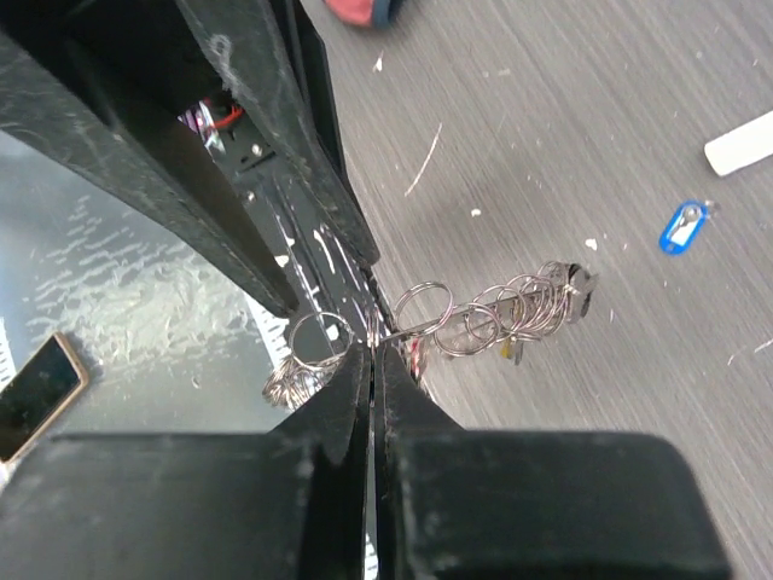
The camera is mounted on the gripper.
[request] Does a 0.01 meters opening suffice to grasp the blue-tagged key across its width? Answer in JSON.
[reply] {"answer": false}
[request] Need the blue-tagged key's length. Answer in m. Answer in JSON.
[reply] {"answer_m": 0.050}
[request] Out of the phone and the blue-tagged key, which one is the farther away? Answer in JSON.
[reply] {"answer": "phone"}
